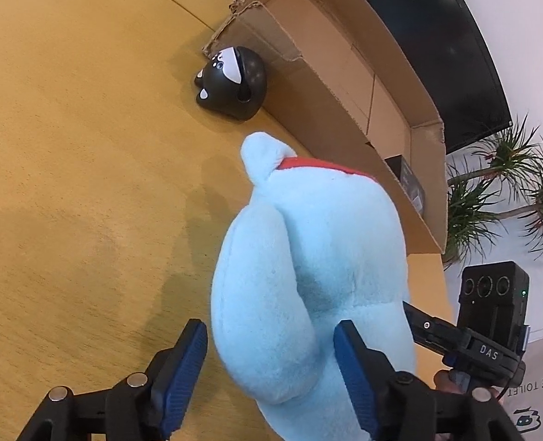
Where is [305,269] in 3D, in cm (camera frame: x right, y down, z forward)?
(1.4, 2.1, 11.9)

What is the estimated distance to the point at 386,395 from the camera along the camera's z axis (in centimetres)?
6.8

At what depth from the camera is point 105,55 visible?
0.152m

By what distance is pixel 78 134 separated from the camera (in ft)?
0.410

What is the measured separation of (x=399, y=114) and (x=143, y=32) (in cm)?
51.9

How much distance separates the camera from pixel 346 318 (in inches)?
4.61

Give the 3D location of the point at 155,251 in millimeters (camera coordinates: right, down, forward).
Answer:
(-61, 15, 140)

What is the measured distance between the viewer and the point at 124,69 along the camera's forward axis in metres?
0.161

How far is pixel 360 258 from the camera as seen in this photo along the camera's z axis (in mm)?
121

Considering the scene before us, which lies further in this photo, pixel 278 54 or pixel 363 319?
pixel 278 54

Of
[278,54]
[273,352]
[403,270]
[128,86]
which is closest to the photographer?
[273,352]

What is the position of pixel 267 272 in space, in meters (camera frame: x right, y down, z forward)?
(-0.001, 0.019, 0.100)

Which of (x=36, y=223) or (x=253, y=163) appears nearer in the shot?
(x=36, y=223)

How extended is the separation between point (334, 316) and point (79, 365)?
116 millimetres

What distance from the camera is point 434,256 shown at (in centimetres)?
71.9

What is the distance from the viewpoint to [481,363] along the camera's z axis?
0.136 metres

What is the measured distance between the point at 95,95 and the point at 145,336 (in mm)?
143

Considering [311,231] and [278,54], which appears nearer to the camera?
[311,231]

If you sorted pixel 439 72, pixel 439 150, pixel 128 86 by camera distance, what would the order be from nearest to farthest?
pixel 128 86 < pixel 439 150 < pixel 439 72

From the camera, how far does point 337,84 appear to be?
0.378 meters

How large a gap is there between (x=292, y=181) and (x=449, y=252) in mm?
1919

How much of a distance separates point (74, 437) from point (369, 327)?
0.397ft

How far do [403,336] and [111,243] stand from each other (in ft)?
0.497
